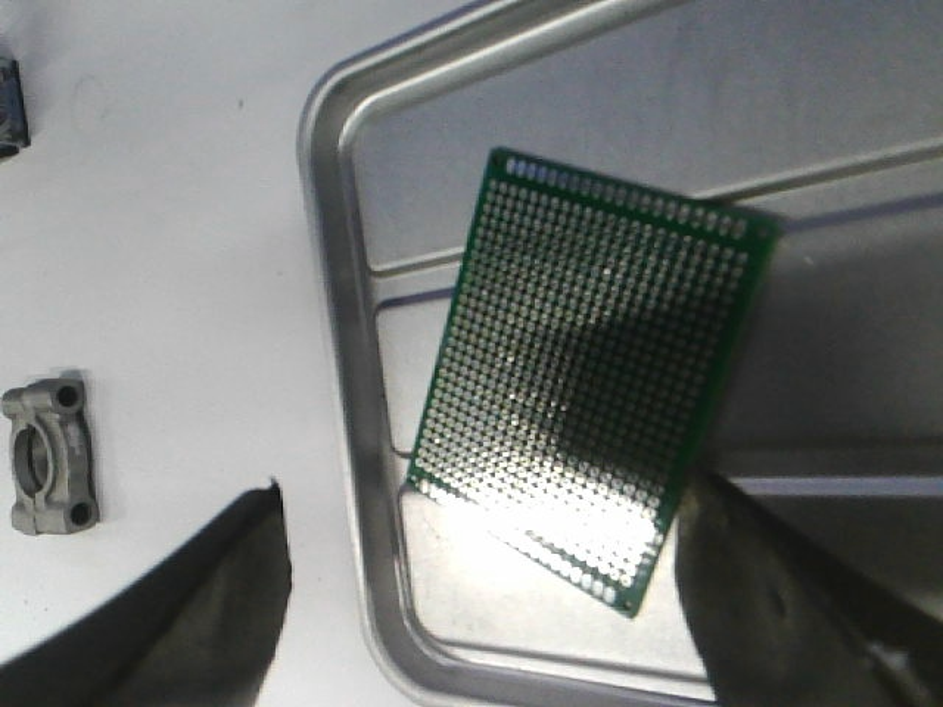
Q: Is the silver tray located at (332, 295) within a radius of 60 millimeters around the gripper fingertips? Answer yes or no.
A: no
